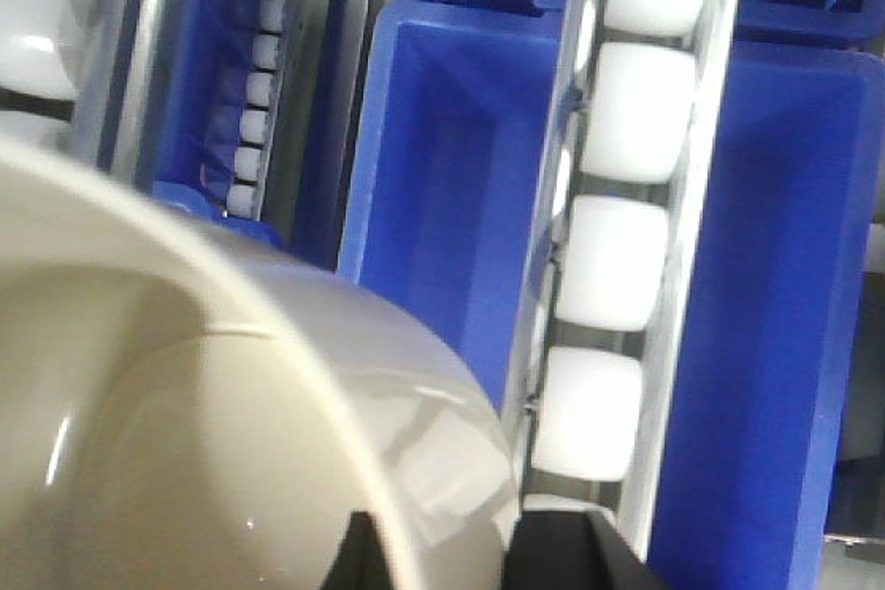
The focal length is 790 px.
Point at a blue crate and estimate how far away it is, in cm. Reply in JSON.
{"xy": [755, 421], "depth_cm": 60.6}
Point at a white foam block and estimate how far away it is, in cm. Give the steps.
Location: (643, 102)
Edges: (628, 182), (652, 46)
Size in pixels = sqrt((652 - 628)^2 + (182 - 46)^2) = 138 px
Physical size: about 3.1 cm
Distance = focal length * physical size / size in pixels = 790 * 3.1 / 138 = 17.7 cm
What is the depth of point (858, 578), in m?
0.85
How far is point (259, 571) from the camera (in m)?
0.17
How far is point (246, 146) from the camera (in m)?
0.73
